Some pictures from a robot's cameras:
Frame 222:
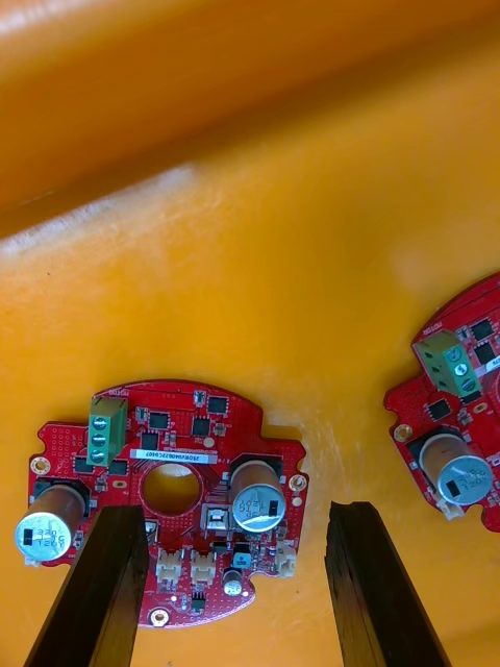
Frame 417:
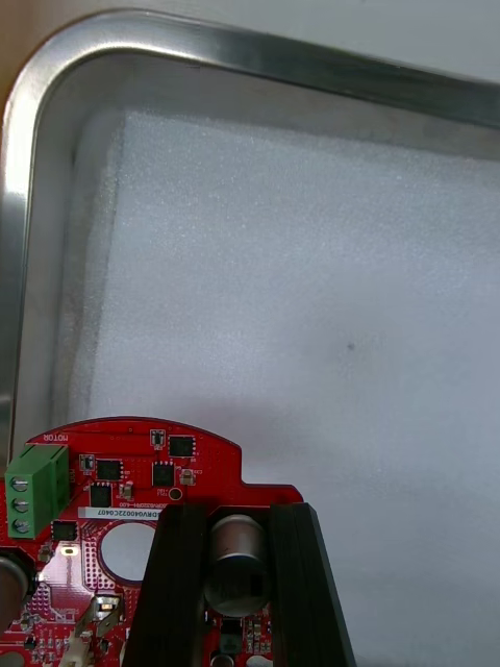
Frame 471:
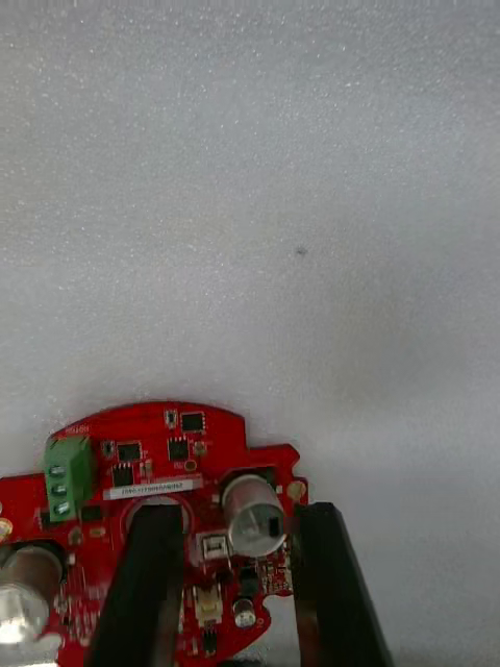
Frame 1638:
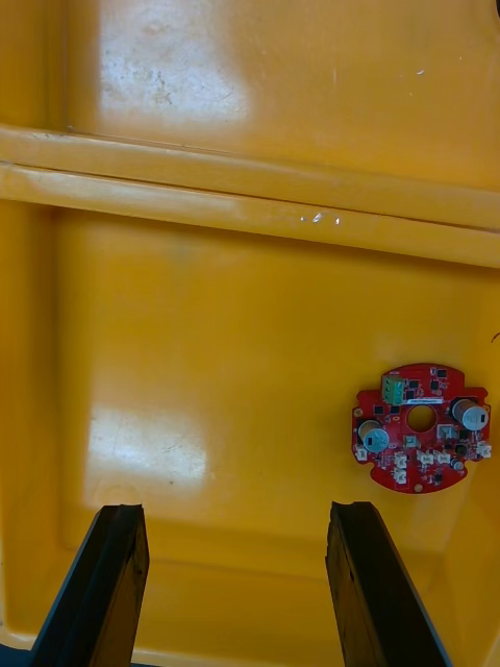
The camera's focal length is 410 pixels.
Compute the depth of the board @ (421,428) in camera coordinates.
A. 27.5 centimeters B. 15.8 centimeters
A

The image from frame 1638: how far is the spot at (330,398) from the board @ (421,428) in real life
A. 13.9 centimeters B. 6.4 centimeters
B

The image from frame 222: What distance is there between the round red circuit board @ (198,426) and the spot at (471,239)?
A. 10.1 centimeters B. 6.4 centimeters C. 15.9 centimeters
A

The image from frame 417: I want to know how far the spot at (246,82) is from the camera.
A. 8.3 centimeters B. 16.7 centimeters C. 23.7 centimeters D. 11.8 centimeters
D

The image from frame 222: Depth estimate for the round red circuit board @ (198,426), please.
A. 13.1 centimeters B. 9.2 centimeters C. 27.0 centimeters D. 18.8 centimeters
A

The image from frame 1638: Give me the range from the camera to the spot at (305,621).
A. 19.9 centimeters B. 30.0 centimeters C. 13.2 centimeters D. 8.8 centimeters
B

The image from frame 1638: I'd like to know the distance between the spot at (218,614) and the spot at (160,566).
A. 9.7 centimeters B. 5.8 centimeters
B

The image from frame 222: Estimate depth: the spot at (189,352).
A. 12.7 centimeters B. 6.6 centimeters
A

